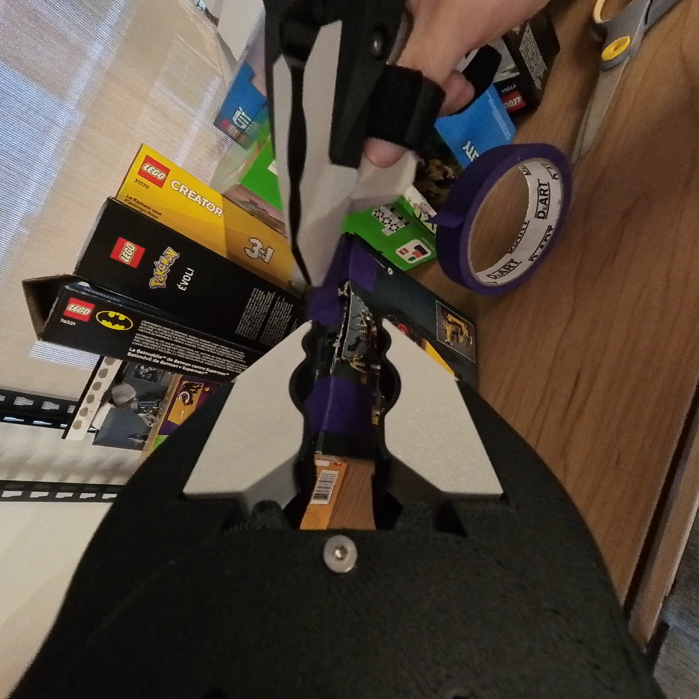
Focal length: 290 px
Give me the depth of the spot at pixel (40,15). 40.6 centimeters
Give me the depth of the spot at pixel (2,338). 42.2 centimeters
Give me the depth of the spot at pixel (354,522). 27.2 centimeters
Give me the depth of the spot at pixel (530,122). 28.3 centimeters
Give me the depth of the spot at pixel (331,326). 15.0 centimeters
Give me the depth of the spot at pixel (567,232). 22.2 centimeters
